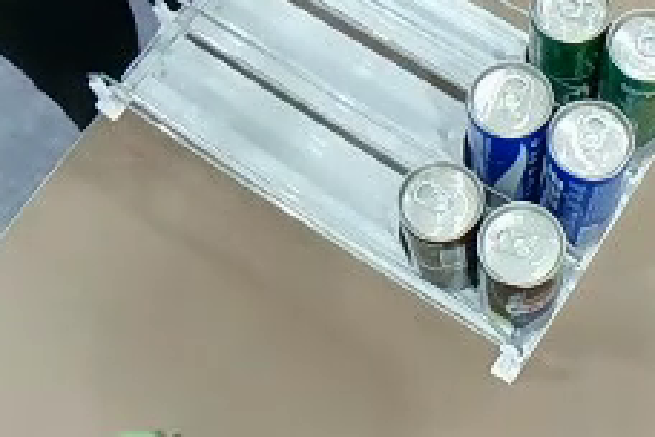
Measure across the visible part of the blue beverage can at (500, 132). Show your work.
Physical size: about 4.4 cm
Endpoints: (469, 132), (544, 132)
Apparent size = 544 - 469 = 75 px
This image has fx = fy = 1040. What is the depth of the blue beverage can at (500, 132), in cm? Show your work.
Depth = focal length * physical size / apparent size = 1040 * 4.4 / 75 = 61.0 cm
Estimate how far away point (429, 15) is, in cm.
79.8
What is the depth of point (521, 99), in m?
0.616
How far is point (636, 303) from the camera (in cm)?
70.8
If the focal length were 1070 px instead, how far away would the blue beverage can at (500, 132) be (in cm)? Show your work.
Depth = focal length * physical size / apparent size = 1070 * 4.4 / 75 = 62.8 cm
